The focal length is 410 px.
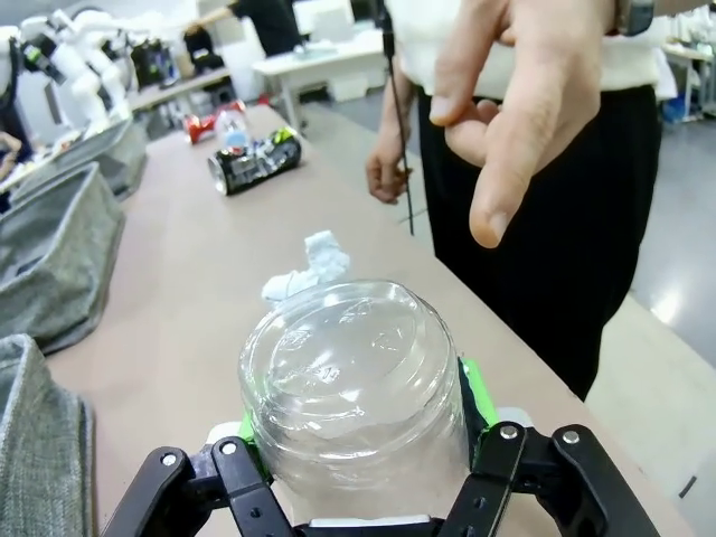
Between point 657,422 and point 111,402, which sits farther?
point 657,422

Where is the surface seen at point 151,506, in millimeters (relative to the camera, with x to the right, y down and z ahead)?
(-47, 52, 76)

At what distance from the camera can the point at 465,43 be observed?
155mm

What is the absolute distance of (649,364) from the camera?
107.5cm

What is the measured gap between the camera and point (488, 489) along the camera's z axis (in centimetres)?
7.7

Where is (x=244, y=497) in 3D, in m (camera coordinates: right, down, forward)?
(-0.025, 0.050, 0.082)

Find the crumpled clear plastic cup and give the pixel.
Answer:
(352,380)

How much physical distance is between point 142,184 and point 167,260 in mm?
324

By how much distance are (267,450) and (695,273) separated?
1936 mm

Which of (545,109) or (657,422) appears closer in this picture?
(545,109)

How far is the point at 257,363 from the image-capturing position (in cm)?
12.4

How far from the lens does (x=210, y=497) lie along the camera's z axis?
97mm

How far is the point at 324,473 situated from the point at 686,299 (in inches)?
68.41

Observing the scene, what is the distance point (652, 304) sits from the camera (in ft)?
4.154

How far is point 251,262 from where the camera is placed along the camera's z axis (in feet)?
1.140

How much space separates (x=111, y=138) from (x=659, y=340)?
171.2 centimetres

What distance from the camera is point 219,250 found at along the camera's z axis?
377 millimetres

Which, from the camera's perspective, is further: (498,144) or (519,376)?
(519,376)
